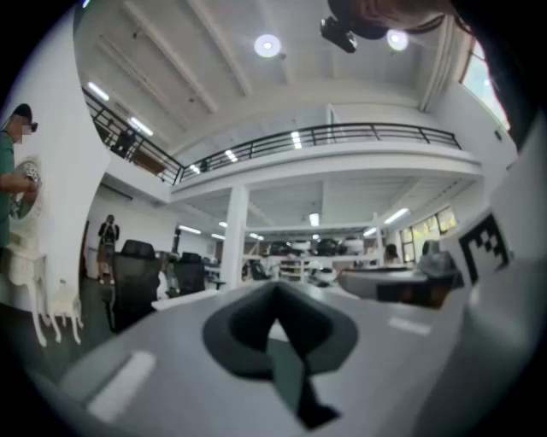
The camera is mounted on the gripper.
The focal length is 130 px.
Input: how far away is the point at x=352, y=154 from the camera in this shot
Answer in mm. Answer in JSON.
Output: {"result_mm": 1657}
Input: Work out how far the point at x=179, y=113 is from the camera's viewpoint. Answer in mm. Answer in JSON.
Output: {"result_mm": 3428}
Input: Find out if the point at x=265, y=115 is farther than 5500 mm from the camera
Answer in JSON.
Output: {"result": false}
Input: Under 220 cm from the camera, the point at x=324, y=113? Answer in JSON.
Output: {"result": false}
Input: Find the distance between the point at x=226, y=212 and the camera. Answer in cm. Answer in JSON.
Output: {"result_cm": 411.7}
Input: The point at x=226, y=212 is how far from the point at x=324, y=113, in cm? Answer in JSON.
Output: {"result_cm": 503.1}
